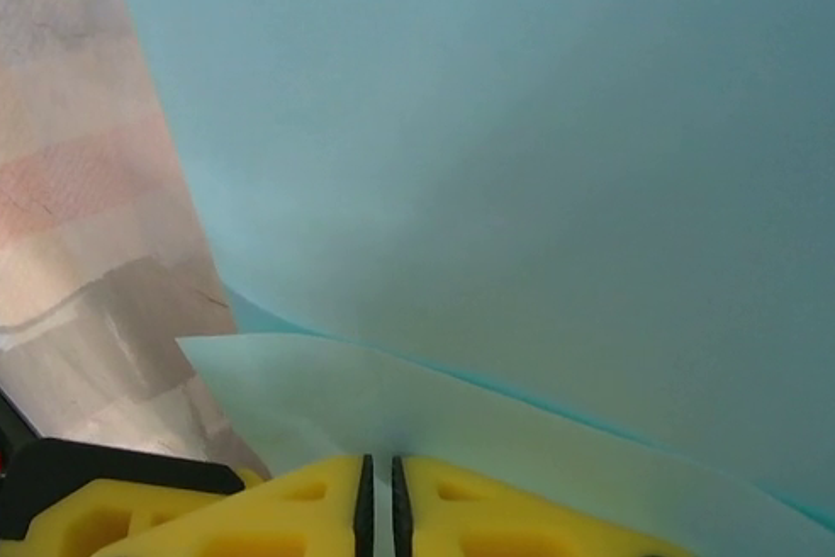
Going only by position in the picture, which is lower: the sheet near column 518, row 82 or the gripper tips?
the gripper tips
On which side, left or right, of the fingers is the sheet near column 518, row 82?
right
